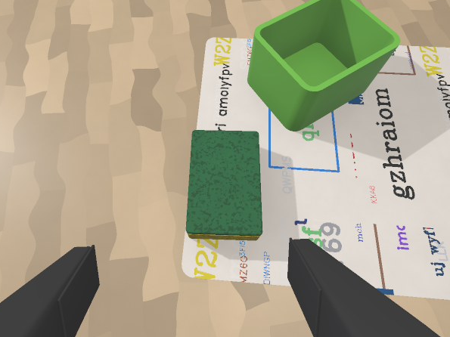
- Using the camera on my hand, how far up or down is the point at (102, 316) from where I point in centimeters?
- Down 15.7 centimeters
- The gripper tips — how far from the bin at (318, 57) in centimeters?
- 38.1 centimeters
- How far does the hand have to reach forward to get level with the sponge in centimeters?
- 19.0 centimeters
- For the point at (280, 106), give the up-or-down offset from the gripper's boresight in the wrist image. Measure in centimeters.
- Up 3.3 centimeters
